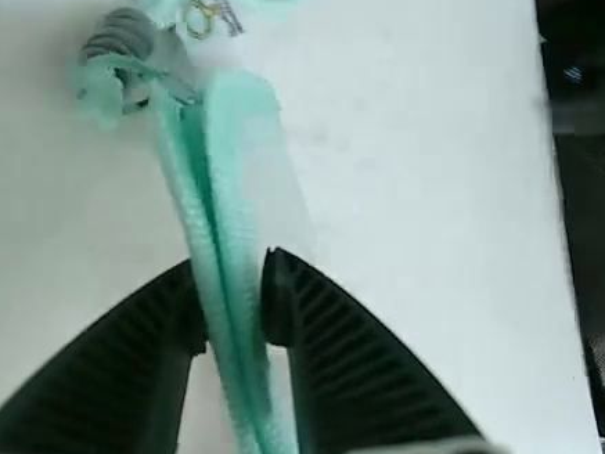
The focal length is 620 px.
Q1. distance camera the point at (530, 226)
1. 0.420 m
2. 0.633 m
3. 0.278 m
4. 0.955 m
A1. 1. 0.420 m

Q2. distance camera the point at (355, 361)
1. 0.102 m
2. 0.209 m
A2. 1. 0.102 m

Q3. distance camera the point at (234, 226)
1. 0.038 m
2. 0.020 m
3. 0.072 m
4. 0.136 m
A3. 4. 0.136 m

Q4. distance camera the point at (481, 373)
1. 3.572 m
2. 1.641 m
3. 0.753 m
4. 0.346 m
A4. 4. 0.346 m

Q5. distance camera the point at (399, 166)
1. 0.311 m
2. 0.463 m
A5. 1. 0.311 m

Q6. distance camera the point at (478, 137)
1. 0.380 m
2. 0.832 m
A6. 1. 0.380 m

